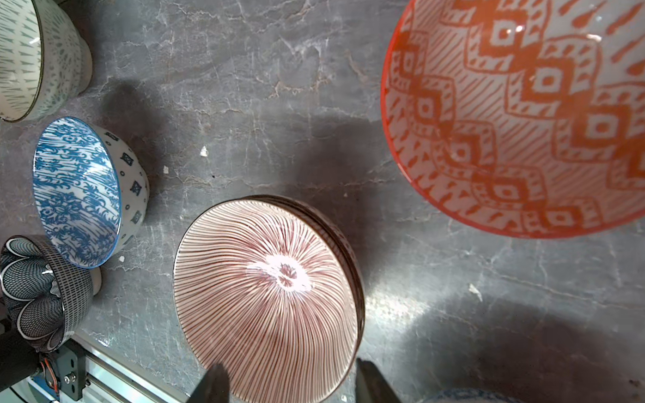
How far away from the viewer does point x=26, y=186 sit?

13.9 inches.

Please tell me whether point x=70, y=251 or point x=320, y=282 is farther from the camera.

Point x=70, y=251.

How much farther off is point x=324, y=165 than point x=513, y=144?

1.9 inches.

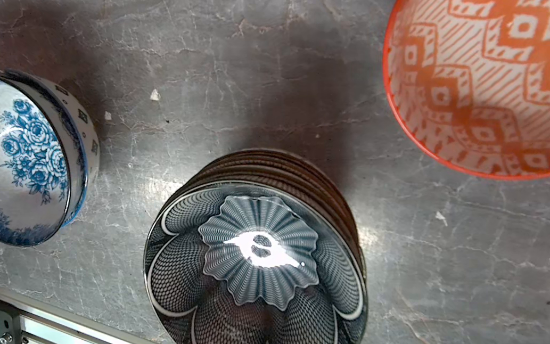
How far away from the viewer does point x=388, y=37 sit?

7.3 inches.

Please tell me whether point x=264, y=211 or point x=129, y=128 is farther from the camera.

Point x=129, y=128.

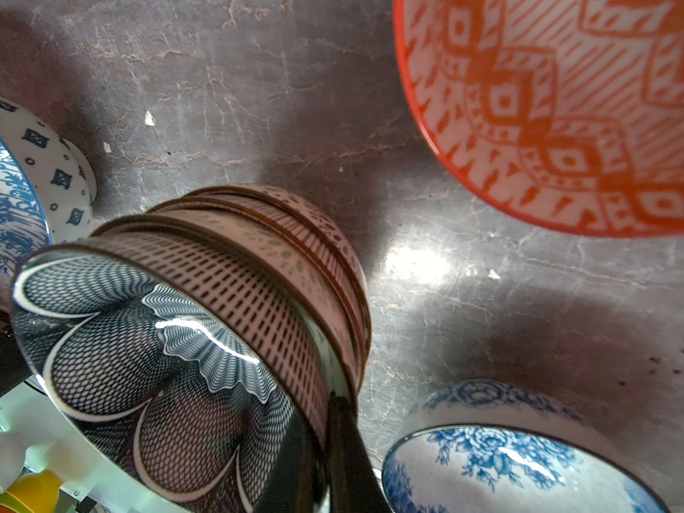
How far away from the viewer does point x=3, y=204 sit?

7.8 inches.

